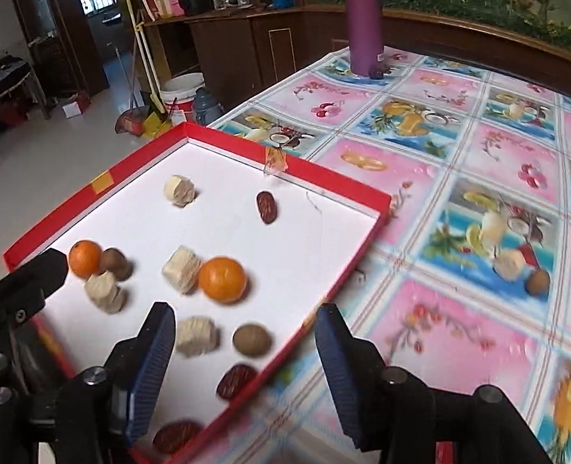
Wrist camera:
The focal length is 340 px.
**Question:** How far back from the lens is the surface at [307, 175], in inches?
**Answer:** 12.3 in

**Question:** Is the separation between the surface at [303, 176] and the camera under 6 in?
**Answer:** no

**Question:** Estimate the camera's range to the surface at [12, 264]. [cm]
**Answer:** 25.1 cm

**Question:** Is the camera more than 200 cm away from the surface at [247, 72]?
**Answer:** no

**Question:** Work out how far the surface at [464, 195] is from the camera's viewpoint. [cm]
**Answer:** 30.2 cm

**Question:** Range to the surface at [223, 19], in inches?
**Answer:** 53.1 in

